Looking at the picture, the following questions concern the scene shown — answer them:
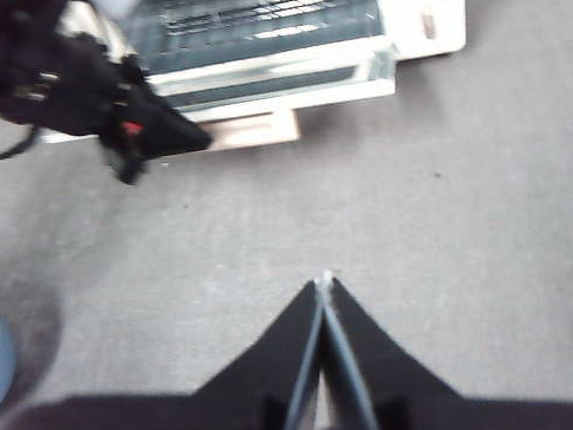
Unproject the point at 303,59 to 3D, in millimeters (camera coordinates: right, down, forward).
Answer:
(17, -157, 532)

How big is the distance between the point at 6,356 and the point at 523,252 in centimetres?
43.2

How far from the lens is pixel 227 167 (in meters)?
0.55

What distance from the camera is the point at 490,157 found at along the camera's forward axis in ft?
1.55

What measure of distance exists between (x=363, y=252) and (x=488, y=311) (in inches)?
4.45

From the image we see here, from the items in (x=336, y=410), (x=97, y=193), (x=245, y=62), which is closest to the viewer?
(x=336, y=410)

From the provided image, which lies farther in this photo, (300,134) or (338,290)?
(300,134)

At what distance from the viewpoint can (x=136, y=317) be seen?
49.1 centimetres

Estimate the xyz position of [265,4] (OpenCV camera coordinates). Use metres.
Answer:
(-0.021, -0.209, 0.521)

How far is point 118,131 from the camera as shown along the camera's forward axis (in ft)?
1.29

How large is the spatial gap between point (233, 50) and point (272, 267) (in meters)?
0.22

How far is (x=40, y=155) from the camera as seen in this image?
0.62 metres

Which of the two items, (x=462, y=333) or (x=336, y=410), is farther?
(x=462, y=333)

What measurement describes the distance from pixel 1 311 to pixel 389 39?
450 mm

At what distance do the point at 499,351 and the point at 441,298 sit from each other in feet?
0.19

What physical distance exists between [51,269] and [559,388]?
0.46m

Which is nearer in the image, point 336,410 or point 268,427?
point 268,427

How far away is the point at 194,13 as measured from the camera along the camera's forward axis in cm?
53.1

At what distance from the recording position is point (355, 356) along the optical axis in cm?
9.2

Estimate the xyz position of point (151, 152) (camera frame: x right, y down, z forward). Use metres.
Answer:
(-0.104, -0.048, 0.420)

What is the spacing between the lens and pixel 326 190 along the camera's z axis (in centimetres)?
50.4

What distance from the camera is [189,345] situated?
464mm

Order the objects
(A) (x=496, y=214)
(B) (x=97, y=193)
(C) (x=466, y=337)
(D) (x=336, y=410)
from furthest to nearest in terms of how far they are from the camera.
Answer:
1. (B) (x=97, y=193)
2. (A) (x=496, y=214)
3. (C) (x=466, y=337)
4. (D) (x=336, y=410)
